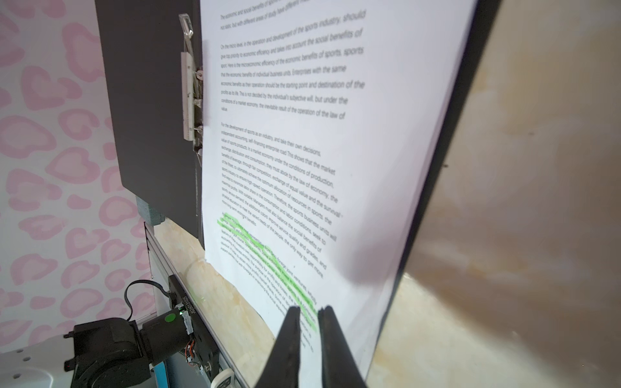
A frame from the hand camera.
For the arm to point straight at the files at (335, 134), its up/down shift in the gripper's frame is 0.062 metres up.
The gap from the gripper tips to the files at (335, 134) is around 0.084 metres.
